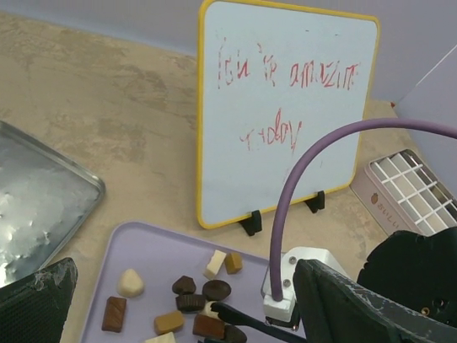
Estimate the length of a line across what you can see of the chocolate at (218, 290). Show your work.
True span ~ 3.5 cm
Edges: (202, 290), (230, 290)
Apparent span = 230 - 202 = 28 px
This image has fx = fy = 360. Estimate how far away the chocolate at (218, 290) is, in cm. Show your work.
Depth = focal length * true span / apparent span = 360 * 3.5 / 28 = 45.0 cm
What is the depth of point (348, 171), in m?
0.65
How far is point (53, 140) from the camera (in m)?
0.50
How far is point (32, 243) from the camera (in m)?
0.41
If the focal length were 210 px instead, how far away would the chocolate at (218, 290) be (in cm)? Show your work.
Depth = focal length * true span / apparent span = 210 * 3.5 / 28 = 26.2 cm
